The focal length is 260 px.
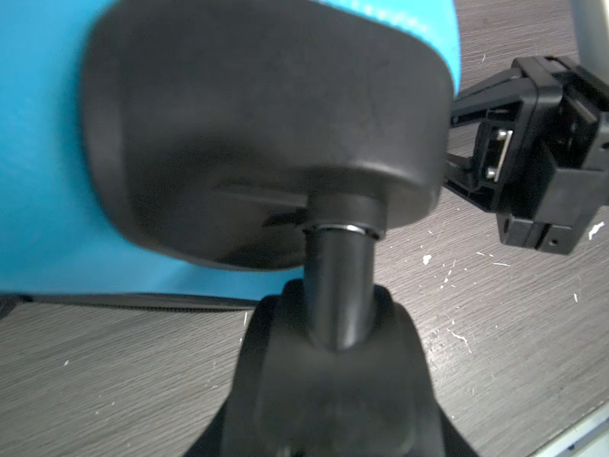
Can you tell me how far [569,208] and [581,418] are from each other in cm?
29.4

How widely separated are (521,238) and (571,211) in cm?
2.3

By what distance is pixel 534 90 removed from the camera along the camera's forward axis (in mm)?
106

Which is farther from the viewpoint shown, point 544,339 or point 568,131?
point 544,339

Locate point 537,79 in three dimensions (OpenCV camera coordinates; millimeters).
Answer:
(113, -67, 112)

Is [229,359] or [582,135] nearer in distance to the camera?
[582,135]

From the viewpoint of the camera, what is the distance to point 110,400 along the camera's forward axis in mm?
213

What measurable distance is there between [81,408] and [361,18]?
0.29 meters

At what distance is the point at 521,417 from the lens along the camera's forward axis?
239 mm

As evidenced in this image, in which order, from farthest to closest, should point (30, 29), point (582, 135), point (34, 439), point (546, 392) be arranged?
1. point (546, 392)
2. point (34, 439)
3. point (582, 135)
4. point (30, 29)

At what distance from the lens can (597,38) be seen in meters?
0.10

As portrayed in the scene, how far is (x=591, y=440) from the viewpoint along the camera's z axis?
23.9cm

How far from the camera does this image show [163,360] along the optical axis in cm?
22.0

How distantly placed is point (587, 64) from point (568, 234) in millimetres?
79

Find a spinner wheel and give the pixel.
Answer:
[341,277]

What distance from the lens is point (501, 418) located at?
23.7cm

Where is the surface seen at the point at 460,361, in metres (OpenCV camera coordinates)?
(0.154, 0.122, 0.243)

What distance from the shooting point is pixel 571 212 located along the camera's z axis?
3.94 inches
